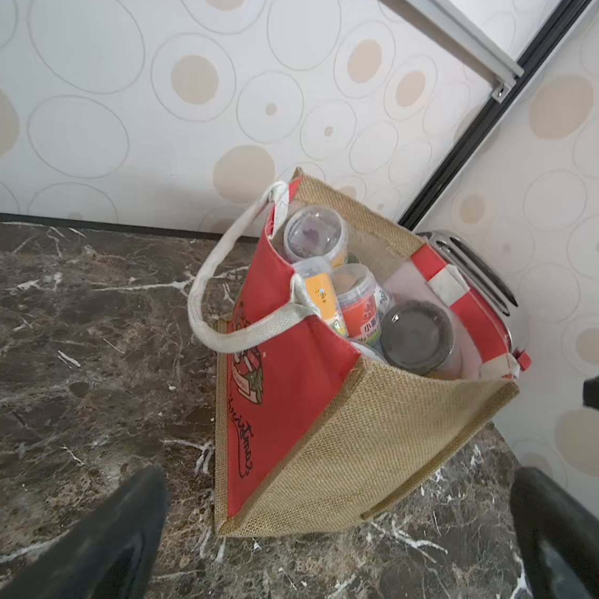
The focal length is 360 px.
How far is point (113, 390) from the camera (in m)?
0.369
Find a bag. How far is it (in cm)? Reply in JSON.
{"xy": [336, 429], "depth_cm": 25.5}
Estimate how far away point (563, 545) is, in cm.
7.5
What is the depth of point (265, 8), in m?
0.434
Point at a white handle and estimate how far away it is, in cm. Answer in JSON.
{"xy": [286, 317], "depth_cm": 25.5}
